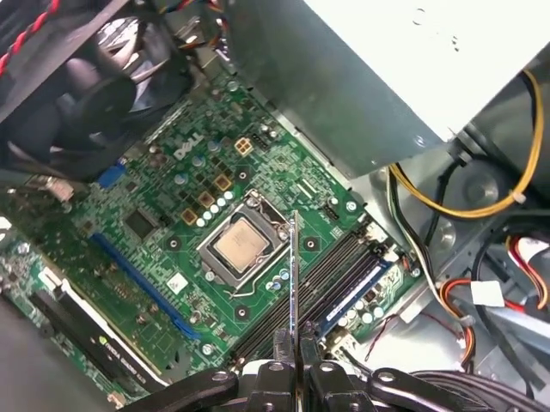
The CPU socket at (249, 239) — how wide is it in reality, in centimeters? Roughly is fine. 7 centimeters
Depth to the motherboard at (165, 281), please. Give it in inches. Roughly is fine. 10 inches
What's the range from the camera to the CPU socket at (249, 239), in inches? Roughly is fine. 10 inches
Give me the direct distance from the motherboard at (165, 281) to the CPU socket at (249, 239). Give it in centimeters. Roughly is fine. 7 centimeters
